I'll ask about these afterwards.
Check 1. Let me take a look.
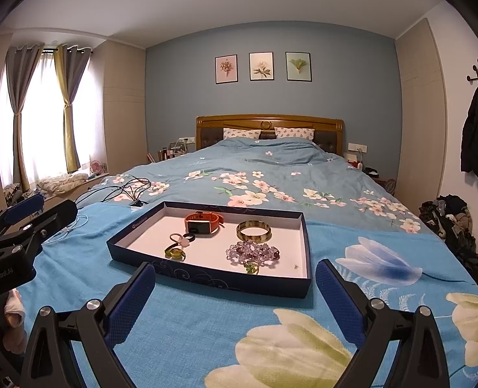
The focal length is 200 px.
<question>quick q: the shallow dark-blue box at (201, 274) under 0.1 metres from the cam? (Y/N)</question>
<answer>N</answer>
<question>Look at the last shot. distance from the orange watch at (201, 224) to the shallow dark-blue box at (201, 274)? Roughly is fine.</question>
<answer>About 0.13 metres.</answer>
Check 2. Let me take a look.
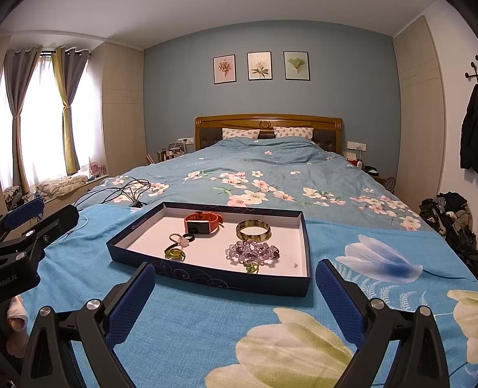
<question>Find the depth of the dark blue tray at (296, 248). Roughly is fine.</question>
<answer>Maybe 0.30 metres.</answer>
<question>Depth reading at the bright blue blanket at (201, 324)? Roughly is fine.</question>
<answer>I'd say 0.17 metres.</answer>
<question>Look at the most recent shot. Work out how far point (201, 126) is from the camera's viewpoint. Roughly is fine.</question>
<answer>Point (201, 126) sits about 2.42 metres away.</answer>
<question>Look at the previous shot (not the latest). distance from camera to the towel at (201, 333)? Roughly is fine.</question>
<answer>0.16 metres.</answer>
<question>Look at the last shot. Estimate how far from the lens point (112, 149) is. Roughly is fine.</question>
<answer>Maybe 2.17 metres.</answer>
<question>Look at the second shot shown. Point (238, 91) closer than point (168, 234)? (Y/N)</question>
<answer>N</answer>
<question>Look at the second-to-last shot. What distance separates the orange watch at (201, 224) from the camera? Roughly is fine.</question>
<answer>Roughly 0.34 metres.</answer>
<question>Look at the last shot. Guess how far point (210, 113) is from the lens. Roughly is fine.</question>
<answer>Depth: 2.41 metres.</answer>
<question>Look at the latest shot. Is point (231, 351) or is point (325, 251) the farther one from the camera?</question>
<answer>Point (325, 251).</answer>
